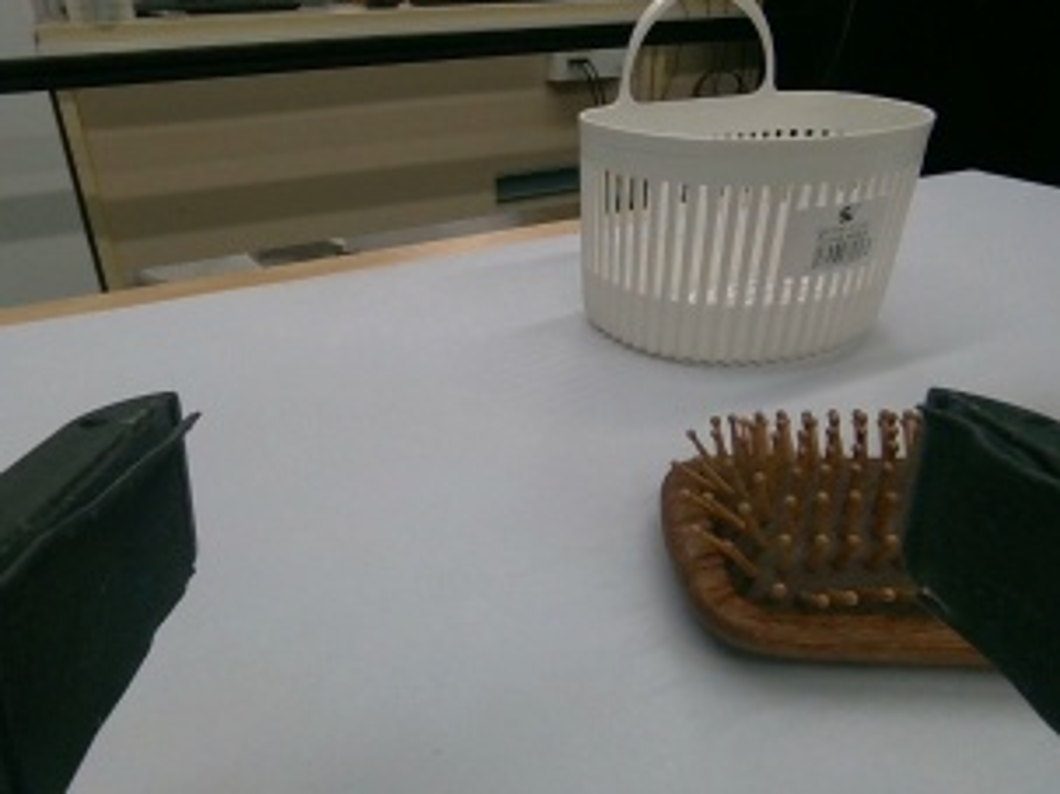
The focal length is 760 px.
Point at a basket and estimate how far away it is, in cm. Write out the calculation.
Location: (746, 190)
Opposite edges: (582, 139), (899, 226)
Span in the image = √((899 - 582)² + (226 - 139)²) = 329 px
Real span ≈ 14.3 cm
Distance from the camera = focal length × real span / span in the image = 760 × 14.3 / 329 = 33.0 cm
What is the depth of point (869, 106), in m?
0.378
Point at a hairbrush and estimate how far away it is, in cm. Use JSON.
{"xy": [785, 498], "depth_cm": 20.7}
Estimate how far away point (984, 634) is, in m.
0.080
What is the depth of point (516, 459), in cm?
28.3
